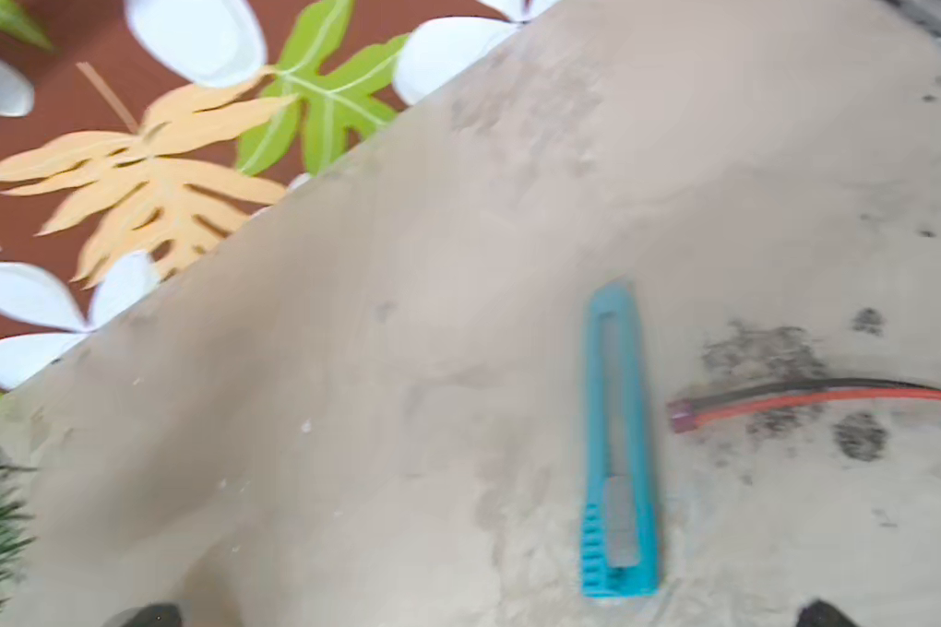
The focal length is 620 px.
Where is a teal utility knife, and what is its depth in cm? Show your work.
Position in the image: (619, 529)
Edges: (612, 283), (621, 597)
Apparent size = √((621 − 612)² + (597 − 283)²) = 314 px
True size ≈ 14.1 cm
Distance = focal length × true size ÷ apparent size = 620 × 14.1 ÷ 314 = 27.8 cm
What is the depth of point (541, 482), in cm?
30.7
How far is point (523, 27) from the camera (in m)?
0.500
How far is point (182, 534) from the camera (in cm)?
41.1
